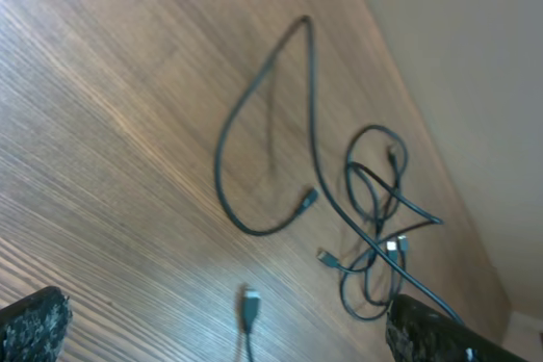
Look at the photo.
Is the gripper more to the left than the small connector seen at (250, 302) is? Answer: Yes
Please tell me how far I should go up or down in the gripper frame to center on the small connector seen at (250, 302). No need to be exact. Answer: 22 cm down
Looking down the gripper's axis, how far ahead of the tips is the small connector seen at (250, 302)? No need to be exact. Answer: 22 cm
